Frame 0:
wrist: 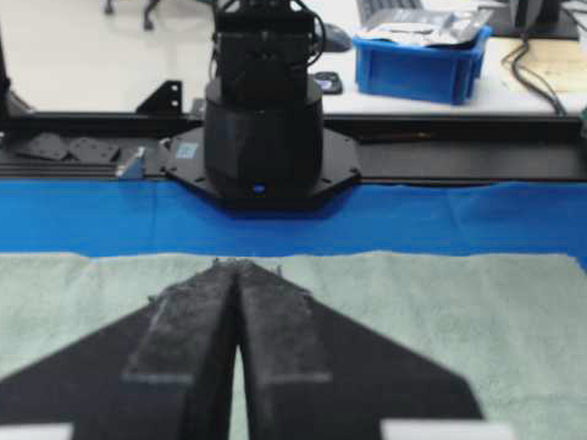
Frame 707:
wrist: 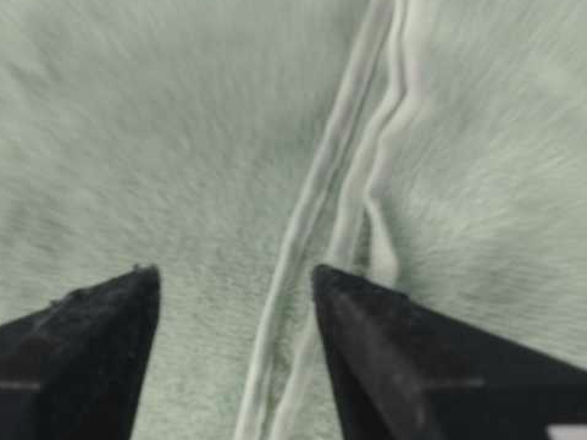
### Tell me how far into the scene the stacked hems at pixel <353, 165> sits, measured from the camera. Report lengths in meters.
0.217m.

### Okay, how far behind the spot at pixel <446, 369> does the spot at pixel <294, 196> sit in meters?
0.134m.

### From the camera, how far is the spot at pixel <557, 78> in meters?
0.212m.

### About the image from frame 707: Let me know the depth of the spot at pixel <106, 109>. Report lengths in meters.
0.241m.

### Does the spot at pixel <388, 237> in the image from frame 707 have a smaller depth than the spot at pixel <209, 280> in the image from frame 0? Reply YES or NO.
NO.

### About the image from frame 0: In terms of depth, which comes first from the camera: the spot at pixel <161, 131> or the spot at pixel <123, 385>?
The spot at pixel <123, 385>.

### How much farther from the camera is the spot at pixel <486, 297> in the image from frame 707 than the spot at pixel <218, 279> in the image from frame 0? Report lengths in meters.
0.070m.

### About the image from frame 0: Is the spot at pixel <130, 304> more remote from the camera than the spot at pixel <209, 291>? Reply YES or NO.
YES.

